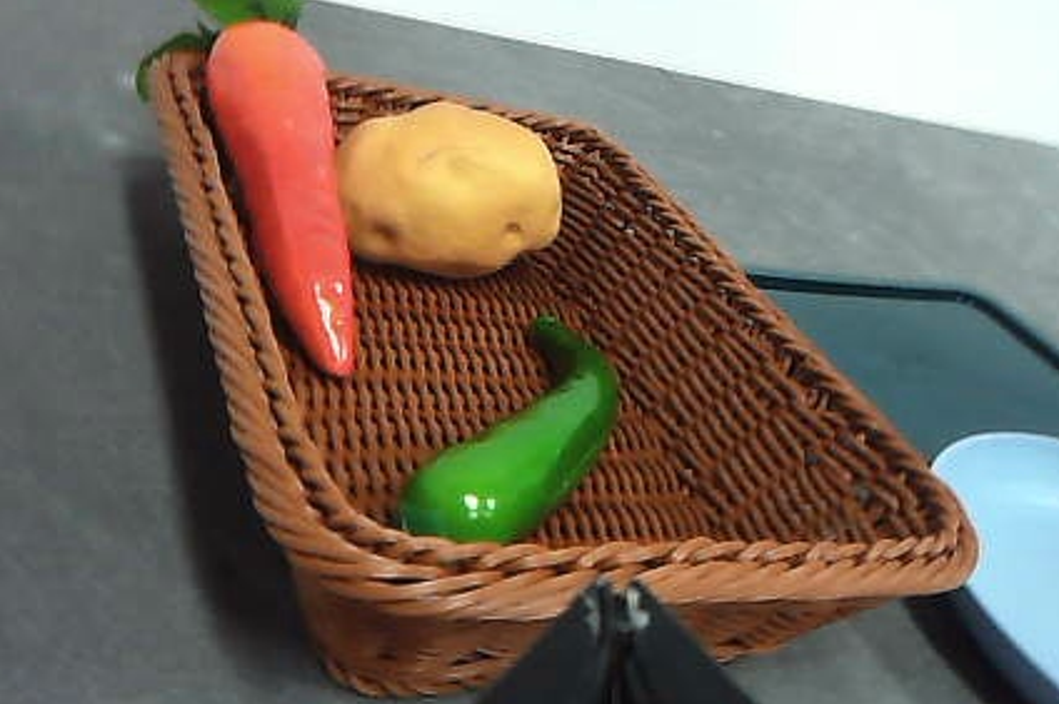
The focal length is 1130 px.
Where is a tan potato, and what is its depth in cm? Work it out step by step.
Pixel: (448, 190)
Endpoints: (433, 102), (468, 278)
Size in pixels = √((468 − 433)² + (278 − 102)²) = 179 px
True size ≈ 6.7 cm
Distance from the camera = focal length × true size / size in pixels = 1130 × 6.7 / 179 = 42.3 cm
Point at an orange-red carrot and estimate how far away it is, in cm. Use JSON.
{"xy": [285, 190], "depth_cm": 37.3}
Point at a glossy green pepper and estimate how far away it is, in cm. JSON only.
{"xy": [520, 460], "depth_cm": 30.4}
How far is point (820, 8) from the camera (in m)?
0.945
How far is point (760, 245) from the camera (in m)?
0.638
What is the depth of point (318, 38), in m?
0.686
